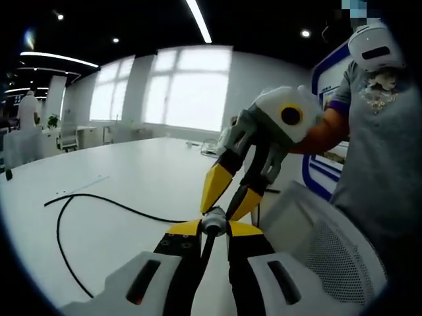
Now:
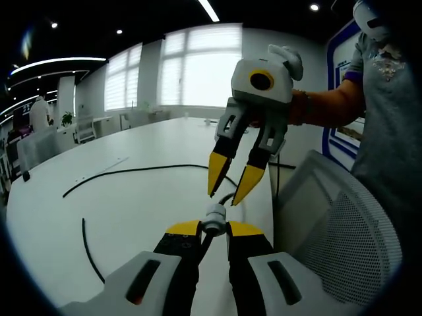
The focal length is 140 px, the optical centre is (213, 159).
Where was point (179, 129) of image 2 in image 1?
[160, 150]
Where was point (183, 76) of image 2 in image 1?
[169, 95]
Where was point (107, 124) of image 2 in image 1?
[90, 134]
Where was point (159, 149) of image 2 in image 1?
[140, 170]
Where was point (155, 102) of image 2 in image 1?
[140, 119]
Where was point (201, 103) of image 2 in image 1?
[184, 124]
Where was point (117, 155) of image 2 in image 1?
[98, 171]
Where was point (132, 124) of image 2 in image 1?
[114, 139]
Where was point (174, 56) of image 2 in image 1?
[163, 74]
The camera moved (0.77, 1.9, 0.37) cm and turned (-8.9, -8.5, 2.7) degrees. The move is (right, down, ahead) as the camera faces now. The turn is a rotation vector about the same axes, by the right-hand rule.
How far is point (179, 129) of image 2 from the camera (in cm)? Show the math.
In image 1: (160, 150)
Lens distortion: small
Without the rotation = (160, 150) rotated by (8.9, 8.5, -2.7) degrees = (181, 131)
Shift in x = 181 − 179 = 2 px, too small to triangulate
Depth ≈ 117.3 cm
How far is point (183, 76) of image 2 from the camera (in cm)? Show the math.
In image 1: (169, 95)
Lens distortion: too large to triangulate
Depth ≈ 248.6 cm
